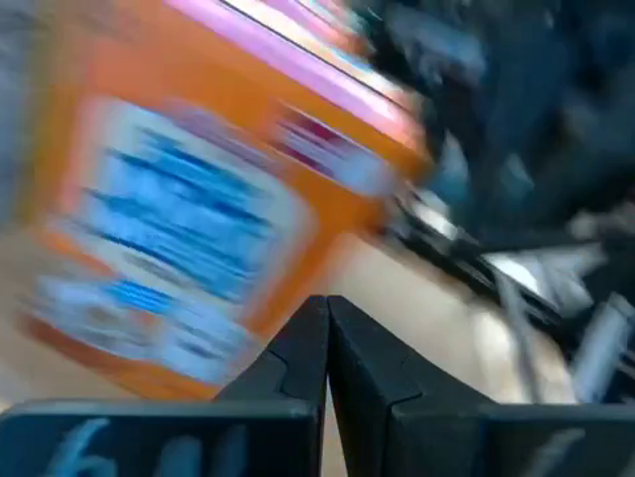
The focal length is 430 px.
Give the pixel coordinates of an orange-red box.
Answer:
[184,225]

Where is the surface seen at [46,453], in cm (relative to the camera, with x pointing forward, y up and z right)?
(3.4, -1.8, -2.3)

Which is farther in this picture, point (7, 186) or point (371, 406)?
point (7, 186)

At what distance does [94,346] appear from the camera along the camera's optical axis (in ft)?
0.442

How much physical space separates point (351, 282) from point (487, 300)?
0.270 meters

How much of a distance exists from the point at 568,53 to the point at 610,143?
0.035 m

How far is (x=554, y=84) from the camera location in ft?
0.484

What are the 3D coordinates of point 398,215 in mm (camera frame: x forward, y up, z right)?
(678, 36, 125)

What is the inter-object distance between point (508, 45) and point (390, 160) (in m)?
0.093

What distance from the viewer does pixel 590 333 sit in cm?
65.5

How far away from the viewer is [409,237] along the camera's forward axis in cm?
64.6

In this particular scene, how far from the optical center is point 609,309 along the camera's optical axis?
63.9 centimetres

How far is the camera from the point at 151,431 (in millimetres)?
34

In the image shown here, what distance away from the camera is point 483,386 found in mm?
505

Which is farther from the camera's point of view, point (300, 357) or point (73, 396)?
point (73, 396)

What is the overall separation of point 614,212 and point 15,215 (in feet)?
0.722

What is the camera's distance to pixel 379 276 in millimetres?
561

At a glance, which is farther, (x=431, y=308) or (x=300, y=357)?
(x=431, y=308)
